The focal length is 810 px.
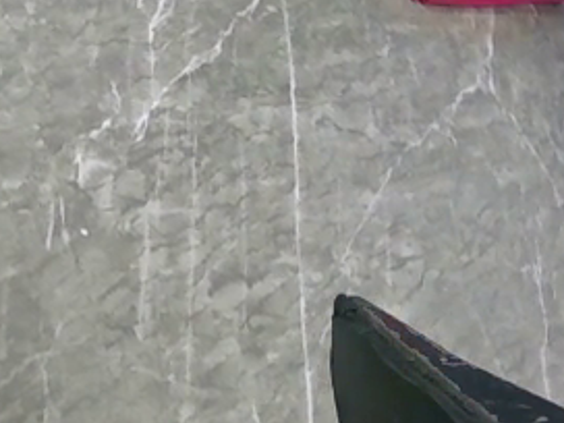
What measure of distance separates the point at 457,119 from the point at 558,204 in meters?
0.119

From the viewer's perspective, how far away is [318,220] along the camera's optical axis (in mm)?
505

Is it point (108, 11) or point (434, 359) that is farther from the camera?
point (108, 11)

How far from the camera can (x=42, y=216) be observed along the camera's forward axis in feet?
1.257

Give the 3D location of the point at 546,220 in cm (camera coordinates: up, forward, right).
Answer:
(-0.7, 67.0, 20.2)

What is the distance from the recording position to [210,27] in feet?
1.656

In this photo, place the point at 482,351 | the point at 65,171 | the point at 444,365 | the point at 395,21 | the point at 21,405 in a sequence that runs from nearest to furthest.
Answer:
the point at 444,365 < the point at 21,405 < the point at 65,171 < the point at 482,351 < the point at 395,21

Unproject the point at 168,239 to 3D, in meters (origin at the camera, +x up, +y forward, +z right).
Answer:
(-0.015, 0.427, -0.060)

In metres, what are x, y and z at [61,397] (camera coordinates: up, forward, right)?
(-0.084, 0.357, -0.100)

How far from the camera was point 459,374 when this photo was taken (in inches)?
4.24

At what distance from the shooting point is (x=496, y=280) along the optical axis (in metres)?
0.600

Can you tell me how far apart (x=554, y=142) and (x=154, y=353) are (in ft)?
1.487

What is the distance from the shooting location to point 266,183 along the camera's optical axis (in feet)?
1.601

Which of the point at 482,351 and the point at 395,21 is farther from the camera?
the point at 395,21

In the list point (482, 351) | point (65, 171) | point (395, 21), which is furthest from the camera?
point (395, 21)

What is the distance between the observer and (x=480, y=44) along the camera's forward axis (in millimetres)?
705

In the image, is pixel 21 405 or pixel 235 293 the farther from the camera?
pixel 235 293

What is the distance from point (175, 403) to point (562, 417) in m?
0.319

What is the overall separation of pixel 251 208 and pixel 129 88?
9.8 cm

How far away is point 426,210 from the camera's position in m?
0.577

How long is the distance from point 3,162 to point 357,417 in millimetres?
292

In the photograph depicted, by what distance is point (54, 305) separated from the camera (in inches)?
14.60

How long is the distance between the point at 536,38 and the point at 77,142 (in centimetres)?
50.3
